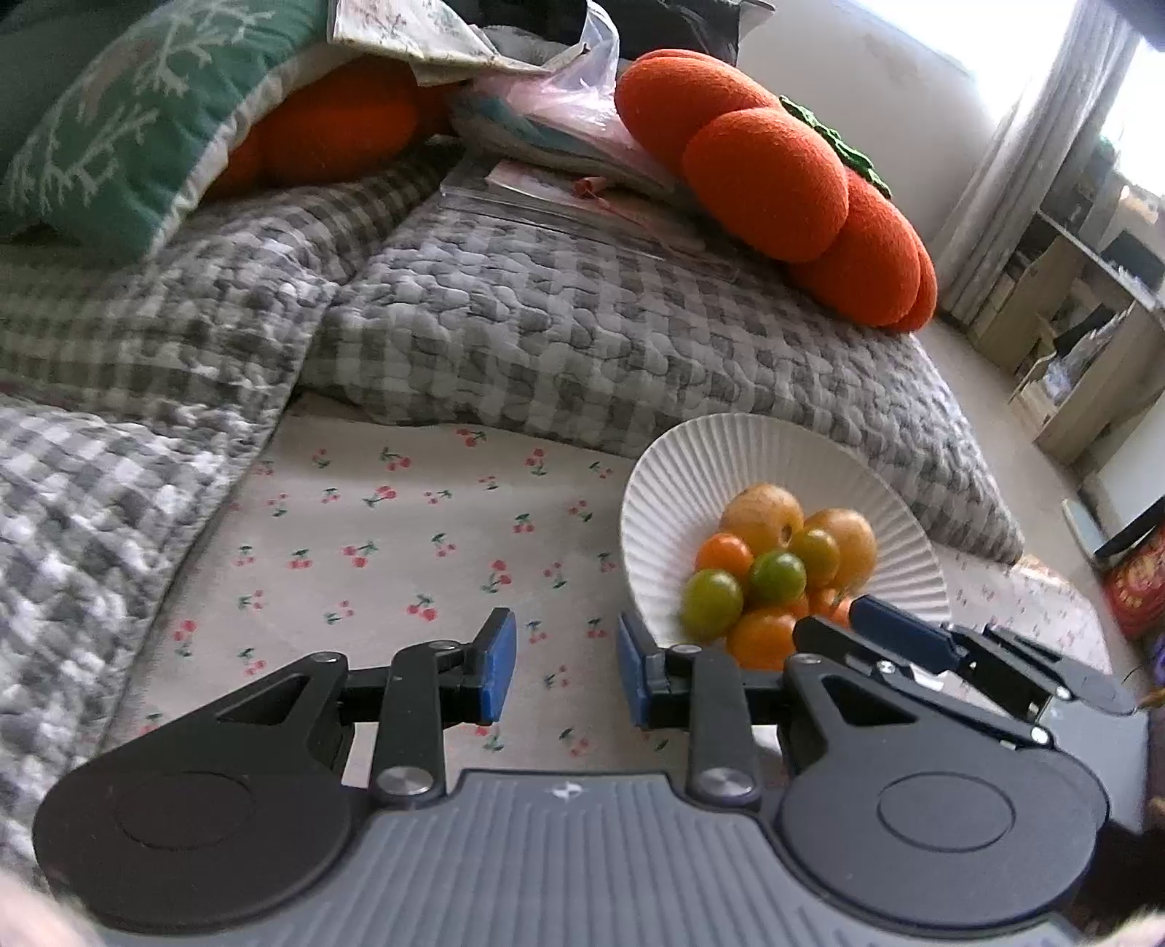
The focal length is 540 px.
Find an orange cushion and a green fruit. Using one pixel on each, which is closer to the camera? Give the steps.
Orange cushion: pixel (762, 172), depth ≈ 31.0 cm
Green fruit: pixel (713, 596), depth ≈ 22.8 cm
Comparison: 22.8 < 31.0
Closer to the camera: green fruit
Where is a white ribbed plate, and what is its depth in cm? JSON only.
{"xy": [685, 478], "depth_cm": 29.4}
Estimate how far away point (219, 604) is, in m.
0.222
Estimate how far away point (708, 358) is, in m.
0.322
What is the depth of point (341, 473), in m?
0.287
